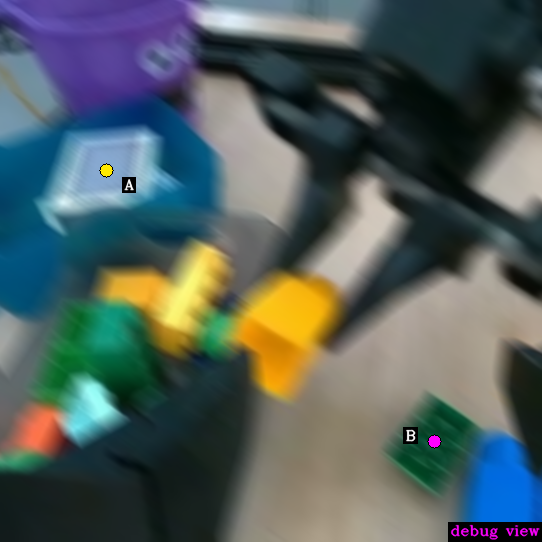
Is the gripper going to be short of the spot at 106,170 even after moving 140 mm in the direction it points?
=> yes
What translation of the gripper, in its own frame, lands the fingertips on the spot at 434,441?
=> 46 mm right, 124 mm down and 128 mm forward to get there.
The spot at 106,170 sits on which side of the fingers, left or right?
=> I'm going with left.
